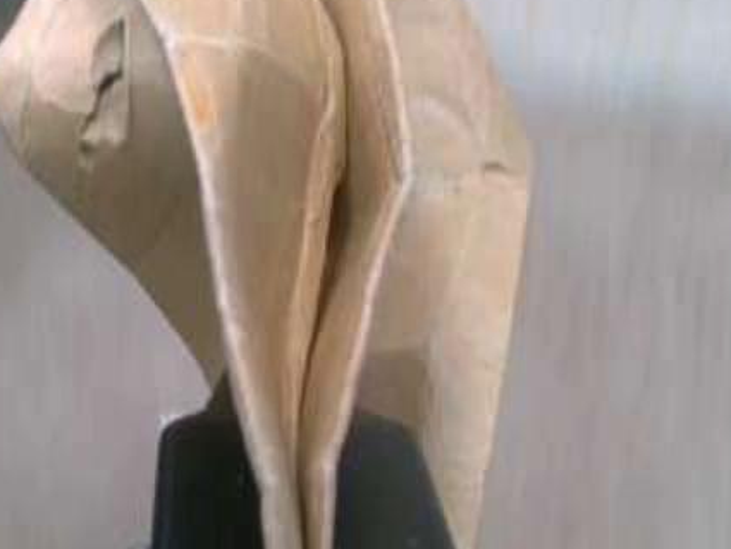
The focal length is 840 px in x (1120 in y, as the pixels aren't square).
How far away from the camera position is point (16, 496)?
31.1 centimetres

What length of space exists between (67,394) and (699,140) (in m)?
0.350

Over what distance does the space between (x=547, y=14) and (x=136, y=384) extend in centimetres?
34.7

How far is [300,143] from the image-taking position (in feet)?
0.384

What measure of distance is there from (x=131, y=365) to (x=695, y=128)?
1.067 ft

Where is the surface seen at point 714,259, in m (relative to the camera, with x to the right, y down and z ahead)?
(0.160, -0.004, 0.436)

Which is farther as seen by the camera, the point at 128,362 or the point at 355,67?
the point at 128,362

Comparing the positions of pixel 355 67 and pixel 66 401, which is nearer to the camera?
pixel 355 67

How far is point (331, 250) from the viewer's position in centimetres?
12.3

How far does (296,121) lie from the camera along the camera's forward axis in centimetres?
11.7

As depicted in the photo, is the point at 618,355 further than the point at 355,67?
Yes

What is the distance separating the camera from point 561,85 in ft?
1.737

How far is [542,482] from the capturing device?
337mm

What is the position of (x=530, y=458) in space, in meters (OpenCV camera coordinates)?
(0.063, 0.055, 0.345)

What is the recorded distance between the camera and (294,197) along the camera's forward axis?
115 millimetres

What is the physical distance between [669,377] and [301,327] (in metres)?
0.301

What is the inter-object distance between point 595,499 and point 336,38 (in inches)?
9.55

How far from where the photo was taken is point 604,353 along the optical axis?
38.9 centimetres

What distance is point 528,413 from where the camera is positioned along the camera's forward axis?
36.3 centimetres

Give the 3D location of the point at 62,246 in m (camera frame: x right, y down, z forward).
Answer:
(-0.153, -0.011, 0.410)
